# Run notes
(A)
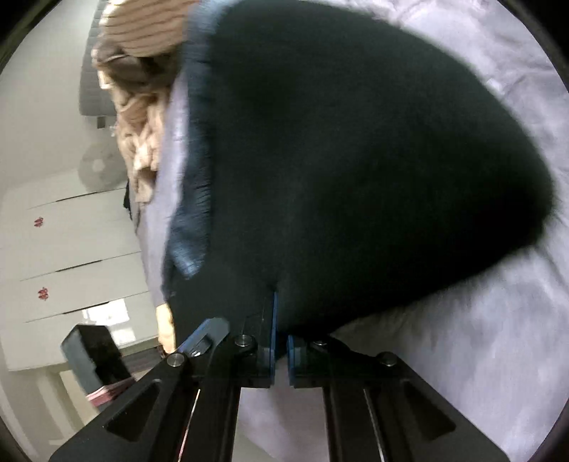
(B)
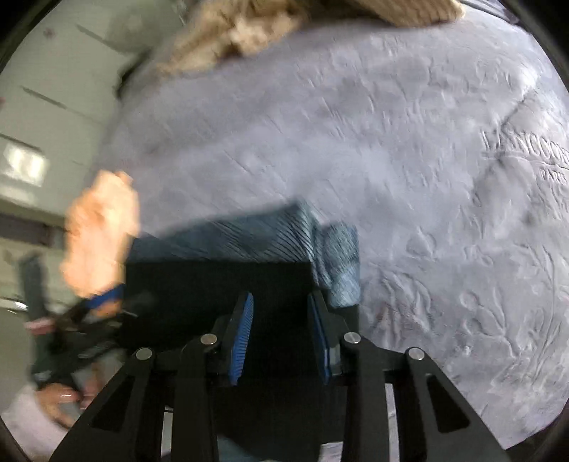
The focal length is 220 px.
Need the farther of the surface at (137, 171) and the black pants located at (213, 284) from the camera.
the surface at (137, 171)

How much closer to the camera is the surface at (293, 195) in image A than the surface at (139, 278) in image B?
3.6 inches

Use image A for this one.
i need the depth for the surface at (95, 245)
approximately 59.5 inches

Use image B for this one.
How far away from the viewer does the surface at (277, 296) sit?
approximately 5.7 inches

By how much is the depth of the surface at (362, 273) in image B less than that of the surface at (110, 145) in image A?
49.8 inches

